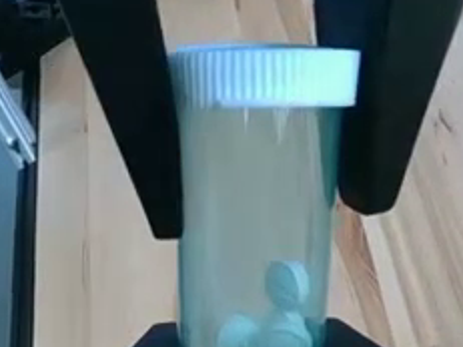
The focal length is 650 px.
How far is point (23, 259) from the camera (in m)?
0.458
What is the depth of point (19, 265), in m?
0.458
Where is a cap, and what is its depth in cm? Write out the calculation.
Position in the image: (237, 75)
Edge pixels: (173, 76), (357, 76)
Apparent span = 357 − 173 = 184 px
True span ≈ 2.4 cm
Depth = focal length × true span ÷ apparent span = 650 × 2.4 ÷ 184 = 8.5 cm
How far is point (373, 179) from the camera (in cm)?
9.3
